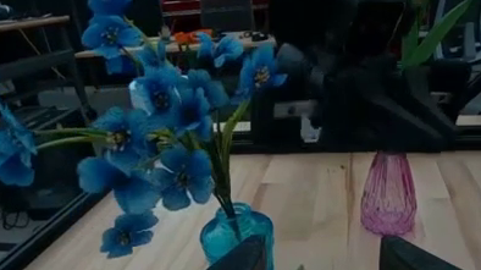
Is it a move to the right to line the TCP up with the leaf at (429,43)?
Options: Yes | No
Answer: Yes
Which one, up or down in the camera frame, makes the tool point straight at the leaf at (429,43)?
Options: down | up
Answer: up
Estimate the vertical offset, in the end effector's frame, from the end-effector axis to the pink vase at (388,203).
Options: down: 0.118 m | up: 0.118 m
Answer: down: 0.118 m
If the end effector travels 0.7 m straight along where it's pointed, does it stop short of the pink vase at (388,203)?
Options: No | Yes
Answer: No
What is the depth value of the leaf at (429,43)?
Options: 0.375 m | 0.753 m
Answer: 0.375 m
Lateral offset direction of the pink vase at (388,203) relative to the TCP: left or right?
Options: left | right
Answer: right
